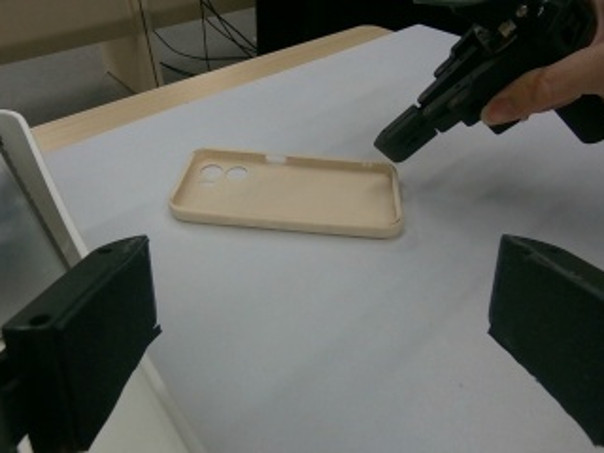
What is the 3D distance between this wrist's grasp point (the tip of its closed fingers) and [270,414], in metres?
0.12

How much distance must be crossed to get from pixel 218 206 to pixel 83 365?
0.24m

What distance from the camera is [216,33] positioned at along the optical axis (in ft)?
6.63

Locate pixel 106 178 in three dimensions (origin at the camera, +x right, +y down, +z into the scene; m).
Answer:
(-0.158, -0.039, 0.326)

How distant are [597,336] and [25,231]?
0.836 feet

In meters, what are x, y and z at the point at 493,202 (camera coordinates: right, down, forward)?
(0.147, -0.018, 0.319)

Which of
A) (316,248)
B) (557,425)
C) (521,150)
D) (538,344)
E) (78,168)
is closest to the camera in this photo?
(538,344)

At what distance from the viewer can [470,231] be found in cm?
29.5

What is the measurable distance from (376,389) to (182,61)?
85.03 inches

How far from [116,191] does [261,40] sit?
1.39 meters

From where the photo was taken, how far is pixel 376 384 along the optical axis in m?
0.21

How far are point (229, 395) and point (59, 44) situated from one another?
1.63 metres

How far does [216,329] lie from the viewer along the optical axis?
0.23 m

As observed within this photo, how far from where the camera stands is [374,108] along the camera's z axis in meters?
0.42

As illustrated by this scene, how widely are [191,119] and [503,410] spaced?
0.34 m

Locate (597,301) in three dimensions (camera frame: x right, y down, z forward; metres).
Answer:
(0.049, 0.012, 0.068)

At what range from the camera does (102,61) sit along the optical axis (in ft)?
7.02

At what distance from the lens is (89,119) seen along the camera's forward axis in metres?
0.44

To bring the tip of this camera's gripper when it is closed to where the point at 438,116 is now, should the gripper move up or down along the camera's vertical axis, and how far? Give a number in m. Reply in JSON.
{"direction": "up", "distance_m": 0.081}

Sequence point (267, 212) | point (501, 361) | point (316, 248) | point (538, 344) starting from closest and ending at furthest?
point (538, 344) < point (501, 361) < point (316, 248) < point (267, 212)

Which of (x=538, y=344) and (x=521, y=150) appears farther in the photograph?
(x=521, y=150)

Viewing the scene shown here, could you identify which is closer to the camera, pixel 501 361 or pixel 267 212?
pixel 501 361

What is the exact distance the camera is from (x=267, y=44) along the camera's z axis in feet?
5.07

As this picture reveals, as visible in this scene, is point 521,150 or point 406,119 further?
point 521,150

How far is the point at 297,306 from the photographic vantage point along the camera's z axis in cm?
24.2

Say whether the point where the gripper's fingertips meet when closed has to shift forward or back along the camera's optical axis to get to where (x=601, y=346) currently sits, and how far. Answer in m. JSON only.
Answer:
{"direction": "back", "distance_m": 0.046}

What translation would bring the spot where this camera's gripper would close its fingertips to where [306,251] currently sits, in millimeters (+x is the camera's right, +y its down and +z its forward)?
(-3, 10, 161)
